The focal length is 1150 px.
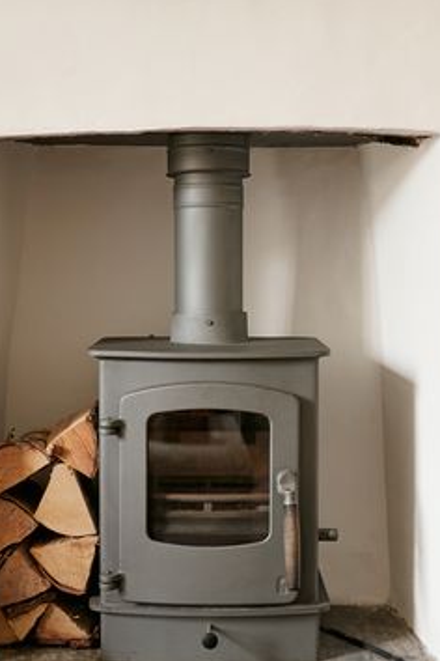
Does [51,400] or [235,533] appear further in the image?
[51,400]

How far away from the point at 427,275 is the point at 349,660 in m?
0.77

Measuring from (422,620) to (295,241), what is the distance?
87 centimetres

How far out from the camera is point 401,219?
8.09 feet

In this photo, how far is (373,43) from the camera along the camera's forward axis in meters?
2.16

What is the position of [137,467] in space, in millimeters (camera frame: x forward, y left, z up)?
(2277, 161, -263)

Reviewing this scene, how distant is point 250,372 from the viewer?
2247 millimetres

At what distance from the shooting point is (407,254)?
2.45m

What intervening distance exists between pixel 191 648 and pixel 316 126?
1035 mm

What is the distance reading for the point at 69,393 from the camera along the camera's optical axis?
108 inches

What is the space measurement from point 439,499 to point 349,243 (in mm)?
660

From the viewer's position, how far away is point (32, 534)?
8.04 ft

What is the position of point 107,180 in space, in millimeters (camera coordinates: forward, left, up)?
(2714, 268, 355)

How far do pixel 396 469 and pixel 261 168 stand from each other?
2.45ft

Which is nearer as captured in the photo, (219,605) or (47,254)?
(219,605)

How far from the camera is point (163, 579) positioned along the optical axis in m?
2.29

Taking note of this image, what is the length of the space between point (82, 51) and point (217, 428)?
2.56ft

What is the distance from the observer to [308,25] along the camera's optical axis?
215cm

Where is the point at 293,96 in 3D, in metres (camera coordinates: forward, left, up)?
(2.17, -0.14, 0.44)

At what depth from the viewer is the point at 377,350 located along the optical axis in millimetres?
2703
